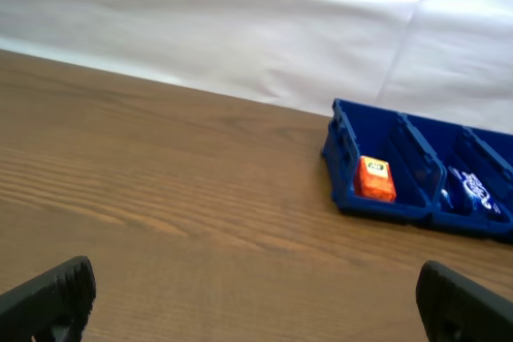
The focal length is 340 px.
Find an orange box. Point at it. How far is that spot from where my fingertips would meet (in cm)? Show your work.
Where the fingertips would meet: at (249, 280), depth ~ 9.6 cm
Orange box: at (374, 180), depth ~ 38.0 cm
Forward = object depth - fingertip depth = 38.0 - 9.6 = 28.4 cm
Right of the fingertips ~ 14.2 cm
Down from the fingertips ~ -0.9 cm
Total distance = sqrt(forward**2 + right**2 + down**2) = sqrt(28.4**2 + 14.2**2 + (-0.9)**2) = 31.8 cm
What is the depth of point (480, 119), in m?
0.594
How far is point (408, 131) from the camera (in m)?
0.429
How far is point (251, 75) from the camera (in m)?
0.587
